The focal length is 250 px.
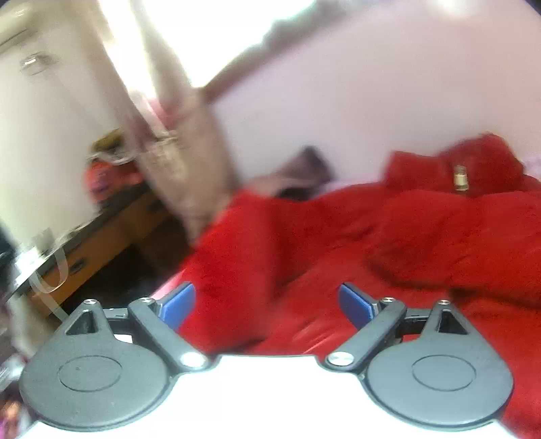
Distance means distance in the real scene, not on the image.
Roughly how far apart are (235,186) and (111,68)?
59.8 centimetres

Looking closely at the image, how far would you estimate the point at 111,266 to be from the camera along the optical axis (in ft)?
2.906

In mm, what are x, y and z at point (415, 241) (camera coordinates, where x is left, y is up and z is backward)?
(-150, -19, -229)

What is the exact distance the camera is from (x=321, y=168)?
580 mm

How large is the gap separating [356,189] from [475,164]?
7.95 inches

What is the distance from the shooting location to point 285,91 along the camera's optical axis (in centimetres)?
52.1

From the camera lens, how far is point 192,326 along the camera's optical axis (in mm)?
247

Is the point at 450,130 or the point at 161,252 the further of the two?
the point at 161,252

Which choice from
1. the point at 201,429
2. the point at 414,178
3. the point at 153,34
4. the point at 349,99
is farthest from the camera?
the point at 153,34

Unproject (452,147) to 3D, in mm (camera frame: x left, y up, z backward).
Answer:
(-301, 123, -324)

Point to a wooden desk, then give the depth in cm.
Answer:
(101,236), 84.6 cm

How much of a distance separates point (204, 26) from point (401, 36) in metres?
0.628

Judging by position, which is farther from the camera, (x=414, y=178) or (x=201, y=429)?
(x=414, y=178)

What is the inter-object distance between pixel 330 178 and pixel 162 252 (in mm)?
738

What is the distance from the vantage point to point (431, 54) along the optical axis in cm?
27.5

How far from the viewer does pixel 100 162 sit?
866mm

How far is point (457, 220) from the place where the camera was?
207 mm

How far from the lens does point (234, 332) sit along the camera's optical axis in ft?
0.791

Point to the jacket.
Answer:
(355, 243)
